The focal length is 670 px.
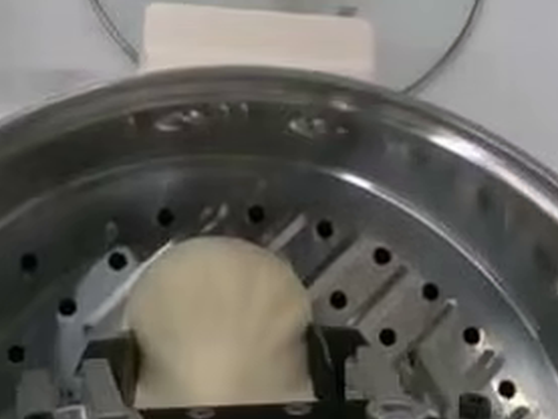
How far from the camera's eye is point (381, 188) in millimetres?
257

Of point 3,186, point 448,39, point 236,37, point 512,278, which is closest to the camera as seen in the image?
point 3,186

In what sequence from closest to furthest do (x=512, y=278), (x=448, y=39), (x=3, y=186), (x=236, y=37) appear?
(x=3, y=186) < (x=236, y=37) < (x=512, y=278) < (x=448, y=39)

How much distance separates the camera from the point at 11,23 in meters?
0.41

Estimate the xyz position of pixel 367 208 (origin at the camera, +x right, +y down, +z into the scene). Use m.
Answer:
(0.033, -0.001, 0.265)

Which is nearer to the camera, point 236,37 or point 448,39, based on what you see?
point 236,37

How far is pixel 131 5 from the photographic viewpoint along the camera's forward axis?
0.41 metres

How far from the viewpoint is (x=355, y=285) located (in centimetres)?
26.4

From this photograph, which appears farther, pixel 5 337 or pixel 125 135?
pixel 5 337

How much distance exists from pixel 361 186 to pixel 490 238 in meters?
0.05

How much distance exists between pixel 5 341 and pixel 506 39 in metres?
0.37

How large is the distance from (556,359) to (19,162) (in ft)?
0.62

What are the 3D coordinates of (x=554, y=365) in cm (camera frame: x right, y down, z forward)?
(9.2, 5.3, 24.0)

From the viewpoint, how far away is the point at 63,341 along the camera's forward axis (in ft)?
0.78

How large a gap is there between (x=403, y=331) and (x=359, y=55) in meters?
0.11

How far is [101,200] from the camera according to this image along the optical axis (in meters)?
0.24

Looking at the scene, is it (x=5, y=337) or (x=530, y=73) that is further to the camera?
(x=530, y=73)

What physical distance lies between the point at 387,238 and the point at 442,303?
32 millimetres

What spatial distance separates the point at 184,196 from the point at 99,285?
4.6 centimetres

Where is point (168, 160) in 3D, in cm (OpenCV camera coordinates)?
(-4.1, -1.8, 24.2)

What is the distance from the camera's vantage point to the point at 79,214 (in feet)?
0.80

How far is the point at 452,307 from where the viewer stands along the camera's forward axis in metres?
0.26

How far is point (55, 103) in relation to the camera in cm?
18.5
